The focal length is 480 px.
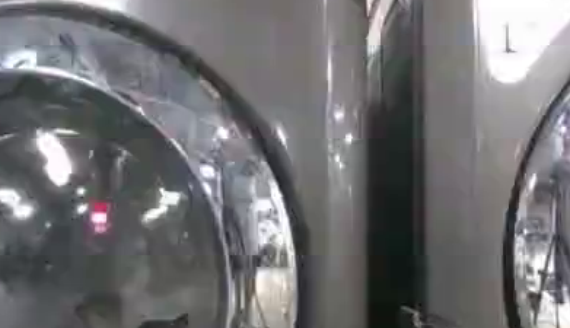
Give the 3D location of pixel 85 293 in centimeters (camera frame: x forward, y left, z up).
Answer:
(52.5, 22.4, -14.5)

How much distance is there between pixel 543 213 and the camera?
0.485m

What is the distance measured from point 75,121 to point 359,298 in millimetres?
373

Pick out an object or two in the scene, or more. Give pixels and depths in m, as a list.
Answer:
- dryer door [22,235]: 0.532 m

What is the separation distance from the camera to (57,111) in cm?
52.3

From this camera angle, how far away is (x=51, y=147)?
0.531 m

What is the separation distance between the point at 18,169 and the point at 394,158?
16.76 inches

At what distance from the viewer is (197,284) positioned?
1.673 ft

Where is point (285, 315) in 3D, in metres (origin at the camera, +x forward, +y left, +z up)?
(0.491, 0.000, -0.158)

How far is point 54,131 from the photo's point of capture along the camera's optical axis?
53.3 cm

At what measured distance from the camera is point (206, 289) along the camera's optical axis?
50.6 centimetres

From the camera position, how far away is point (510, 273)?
485 millimetres

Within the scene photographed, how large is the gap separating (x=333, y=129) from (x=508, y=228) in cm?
20.8

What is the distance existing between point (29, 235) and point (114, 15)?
0.260 meters

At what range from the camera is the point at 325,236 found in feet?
1.728
